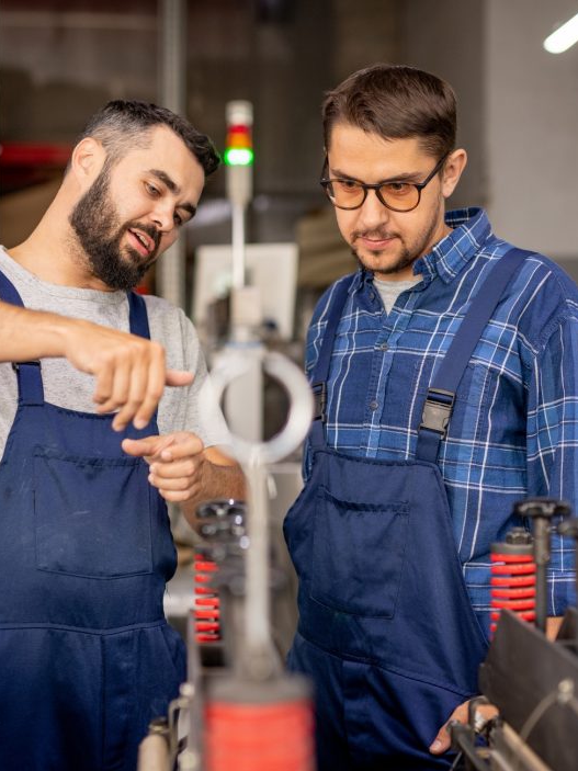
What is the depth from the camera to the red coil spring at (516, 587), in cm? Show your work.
Edge pixels: (522, 528), (522, 620)
Physical size parallel to the image plane ≈ 10.5 cm
Size in pixels = 620 − 528 = 92 px
Focal length ≈ 1020 px
Distance from the camera = focal length × physical size / size in pixels = 1020 × 10.5 / 92 = 116.4 cm
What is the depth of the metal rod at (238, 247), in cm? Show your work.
Edge pixels: (239, 202), (239, 289)
Physical size parallel to the image plane ≈ 24.6 cm
Size in pixels = 289 − 202 = 87 px
Distance from the camera = focal length × physical size / size in pixels = 1020 × 24.6 / 87 = 288.4 cm
